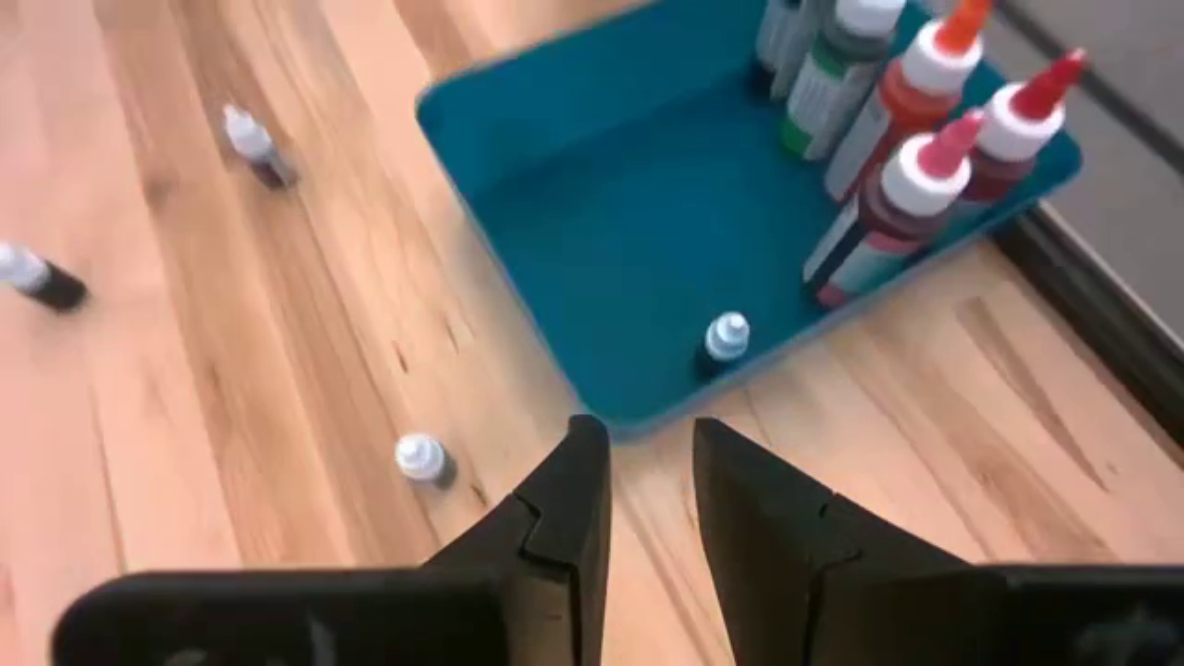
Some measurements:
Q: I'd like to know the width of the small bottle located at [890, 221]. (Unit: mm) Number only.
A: 35
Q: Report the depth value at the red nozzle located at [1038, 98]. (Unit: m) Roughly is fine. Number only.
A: 0.22
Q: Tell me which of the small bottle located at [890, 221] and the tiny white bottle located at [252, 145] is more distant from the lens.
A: tiny white bottle
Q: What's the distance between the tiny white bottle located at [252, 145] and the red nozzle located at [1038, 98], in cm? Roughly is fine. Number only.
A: 35
